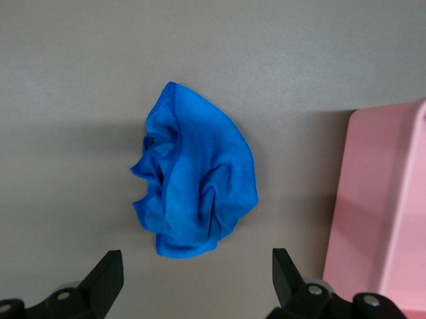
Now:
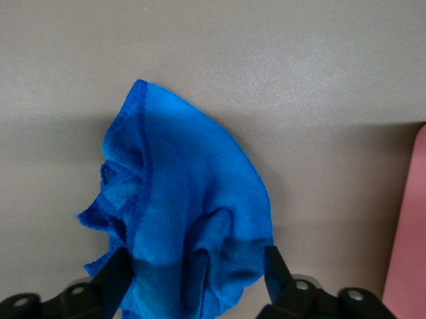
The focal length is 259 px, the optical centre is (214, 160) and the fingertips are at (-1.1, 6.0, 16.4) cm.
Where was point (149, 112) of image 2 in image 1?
[177, 102]
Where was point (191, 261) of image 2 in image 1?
[204, 194]
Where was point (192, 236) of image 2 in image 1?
[204, 182]
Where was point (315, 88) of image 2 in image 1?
[283, 87]
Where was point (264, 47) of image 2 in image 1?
[250, 61]
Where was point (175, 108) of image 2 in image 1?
[193, 100]
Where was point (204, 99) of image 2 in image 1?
[212, 94]
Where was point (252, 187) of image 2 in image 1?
[242, 150]
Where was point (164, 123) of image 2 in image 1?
[186, 109]
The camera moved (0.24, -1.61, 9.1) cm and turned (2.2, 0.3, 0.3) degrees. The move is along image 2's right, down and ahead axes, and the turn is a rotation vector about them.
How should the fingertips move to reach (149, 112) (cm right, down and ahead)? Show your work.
Match in image 1: (177, 102)
Lens distortion: small
Without the rotation = (177, 102) rotated by (-2.2, -0.3, -0.3) degrees = (176, 113)
Shift in x = 176 - 149 = 27 px
Pixels from centre = 176 - 214 = -38 px
Depth = (focal length * move right - pixels from centre * move ahead) / shift = (259 * 0.24 - (-38) * 9.1) / 27 = (62.16 - (-345.8)) / 27 = 407.96 / 27 = 15.1 cm
Right of the camera = (x - centre x) * depth / focal length = (149 - 214) * 15.1 / 259 = -3.8 cm
Down from the camera = (y - centre y) * depth / focal length = (112 - 160) * 15.1 / 259 = -2.8 cm
Offset = (right, down, depth) - fingertips = (-3.8, -2.8, 15.1) - (-1.1, 6.0, 16.4) = (-2.7, -8.8, -1.3) cm
Between the fingers? no
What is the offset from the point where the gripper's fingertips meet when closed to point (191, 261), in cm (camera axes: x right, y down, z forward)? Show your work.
Match in image 1: (204, 194)
Lens distortion: small
Without the rotation = (204, 194) rotated by (-2.2, -0.3, -0.3) degrees = (203, 204)
Shift in y = 204 - 261 = -57 px
Pixels from centre = 204 - 160 = 44 px
Depth = (focal length * move down - pixels from centre * move ahead) / shift = (259 * (-1.61) - 44 * 9.1) / (-57) = (-416.99 - 400.4) / (-57) = -817.39 / (-57) = 14.3 cm
Right of the camera = (x - centre x) * depth / focal length = (191 - 214) * 14.3 / 259 = -1.3 cm
Down from the camera = (y - centre y) * depth / focal length = (261 - 160) * 14.3 / 259 = 5.6 cm
Offset = (right, down, depth) - fingertips = (-1.3, 5.6, 14.3) - (-1.1, 6.0, 16.4) = (-0.2, -0.4, -2.1) cm
Between the fingers? yes
